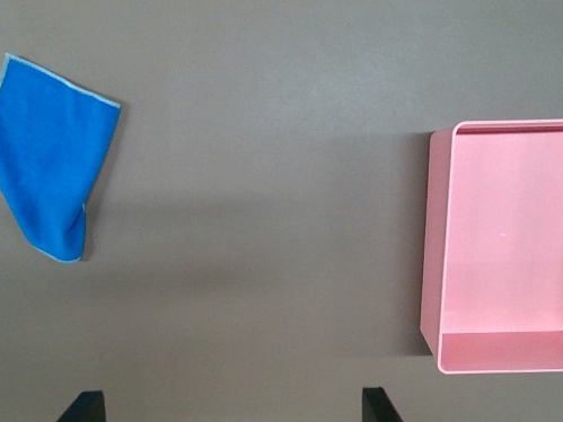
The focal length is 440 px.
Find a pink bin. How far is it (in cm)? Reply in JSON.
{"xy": [431, 246], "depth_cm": 59.7}
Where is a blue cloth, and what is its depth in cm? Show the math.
Location: (49, 167)
Edges: (20, 229), (60, 77)
Span in the image = √((60 - 20)² + (229 - 77)²) = 157 px
Real span ≈ 22.1 cm
Distance = focal length × real span / span in the image = 440 × 22.1 / 157 = 61.9 cm
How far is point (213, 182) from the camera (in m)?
0.622
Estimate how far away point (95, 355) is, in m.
0.685
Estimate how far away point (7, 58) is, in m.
0.590
